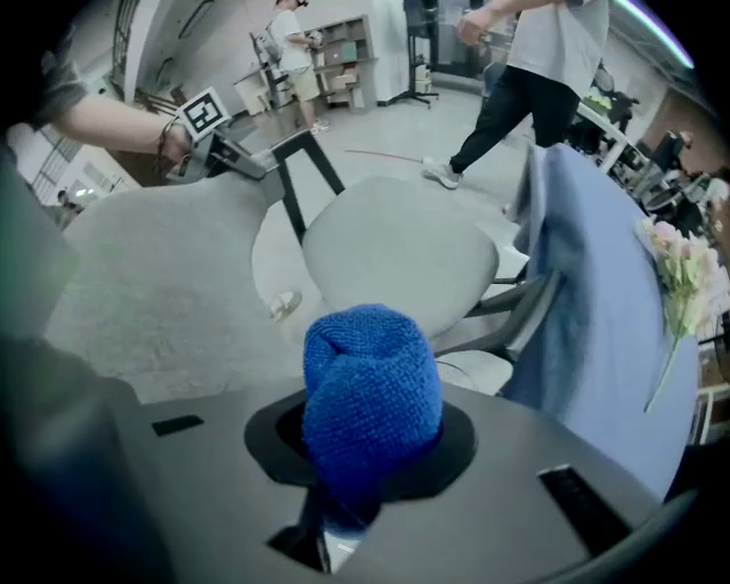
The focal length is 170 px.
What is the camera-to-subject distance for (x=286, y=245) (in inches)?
37.99

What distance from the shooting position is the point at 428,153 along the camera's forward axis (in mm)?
1168

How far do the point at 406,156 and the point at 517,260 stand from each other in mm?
1115

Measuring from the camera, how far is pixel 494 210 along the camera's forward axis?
887mm

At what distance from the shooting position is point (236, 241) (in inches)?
9.72

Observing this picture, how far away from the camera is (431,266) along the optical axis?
32.8cm

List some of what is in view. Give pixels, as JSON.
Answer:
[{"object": "cloth", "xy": [371, 382]}]

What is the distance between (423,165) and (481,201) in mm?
510

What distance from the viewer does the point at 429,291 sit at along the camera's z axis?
1.026ft

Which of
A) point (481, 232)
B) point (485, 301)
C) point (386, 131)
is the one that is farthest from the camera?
point (386, 131)

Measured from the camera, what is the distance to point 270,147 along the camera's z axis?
0.26m

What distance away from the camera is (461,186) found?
3.236ft

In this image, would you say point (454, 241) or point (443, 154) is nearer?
point (454, 241)

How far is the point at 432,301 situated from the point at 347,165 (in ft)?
4.54

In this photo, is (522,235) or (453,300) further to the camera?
(522,235)

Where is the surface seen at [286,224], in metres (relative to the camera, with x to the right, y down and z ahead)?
(-0.514, -0.420, 1.033)

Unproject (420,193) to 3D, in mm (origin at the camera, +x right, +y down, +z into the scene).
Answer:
(139, -242, 397)

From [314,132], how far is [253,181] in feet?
7.04
